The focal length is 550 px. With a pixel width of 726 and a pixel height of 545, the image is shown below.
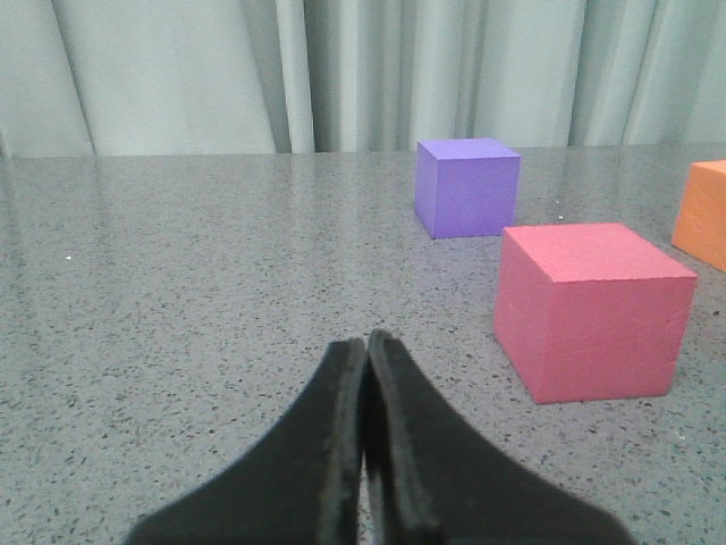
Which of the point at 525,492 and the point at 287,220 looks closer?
the point at 525,492

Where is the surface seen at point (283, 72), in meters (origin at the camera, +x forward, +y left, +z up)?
(0.614, 0.089, 0.192)

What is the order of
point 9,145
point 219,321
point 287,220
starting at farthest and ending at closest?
point 9,145 → point 287,220 → point 219,321

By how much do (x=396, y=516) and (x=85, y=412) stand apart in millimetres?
207

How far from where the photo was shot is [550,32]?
62.5cm

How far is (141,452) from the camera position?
0.21 m

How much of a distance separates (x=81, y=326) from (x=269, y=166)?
320 millimetres

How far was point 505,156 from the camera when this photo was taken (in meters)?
0.39

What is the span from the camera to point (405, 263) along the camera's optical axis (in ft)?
1.20

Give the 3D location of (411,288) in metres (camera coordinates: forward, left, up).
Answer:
(0.335, -0.029, -0.025)

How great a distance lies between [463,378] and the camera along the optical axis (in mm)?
255

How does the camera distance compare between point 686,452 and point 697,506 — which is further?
point 686,452

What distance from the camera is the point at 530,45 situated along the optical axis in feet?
2.08

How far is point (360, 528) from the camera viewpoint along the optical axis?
19.2cm

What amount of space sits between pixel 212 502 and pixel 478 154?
359 mm

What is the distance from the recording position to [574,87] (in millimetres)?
660

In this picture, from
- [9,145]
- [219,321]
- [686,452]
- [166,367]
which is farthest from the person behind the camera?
[9,145]

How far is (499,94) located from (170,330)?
0.51 meters

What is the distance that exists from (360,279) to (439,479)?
0.915ft

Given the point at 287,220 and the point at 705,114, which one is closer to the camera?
the point at 287,220

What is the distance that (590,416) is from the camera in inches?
9.14

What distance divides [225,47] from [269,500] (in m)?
0.59

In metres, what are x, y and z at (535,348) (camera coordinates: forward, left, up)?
(0.237, -0.073, -0.043)
